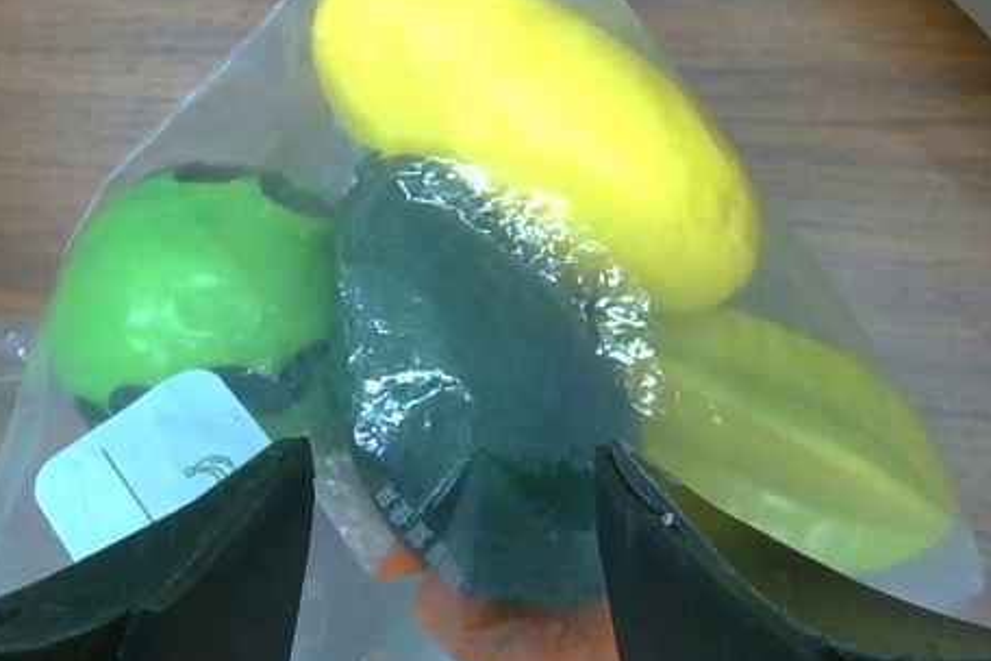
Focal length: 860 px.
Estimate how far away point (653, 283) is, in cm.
17.9
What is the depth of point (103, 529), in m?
0.146
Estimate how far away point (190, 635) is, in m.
0.083
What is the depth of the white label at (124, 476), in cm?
14.7
